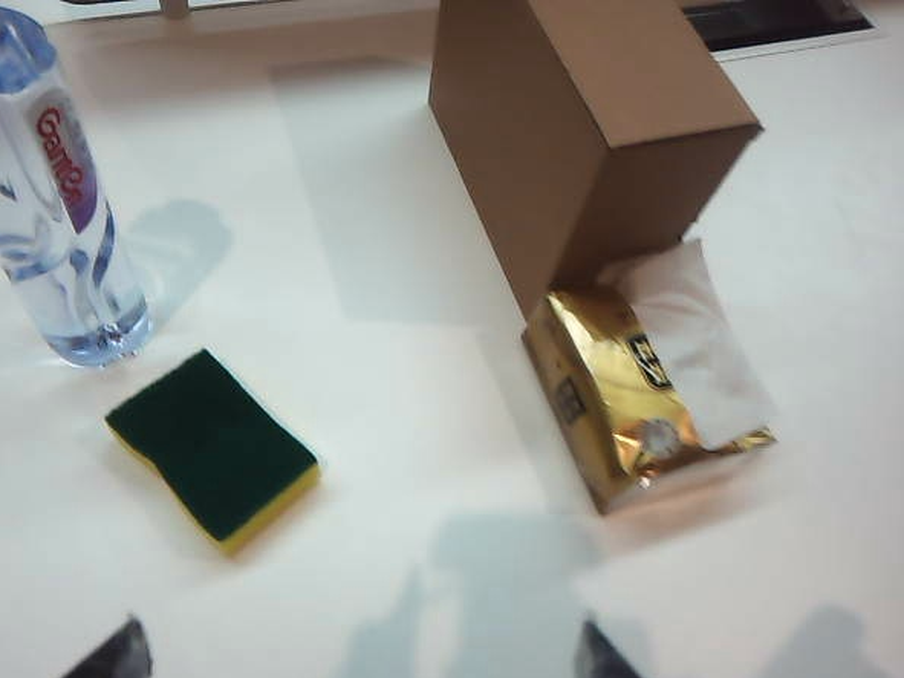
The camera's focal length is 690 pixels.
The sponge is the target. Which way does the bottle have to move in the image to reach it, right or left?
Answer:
right
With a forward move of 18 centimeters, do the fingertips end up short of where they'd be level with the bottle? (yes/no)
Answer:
Yes.
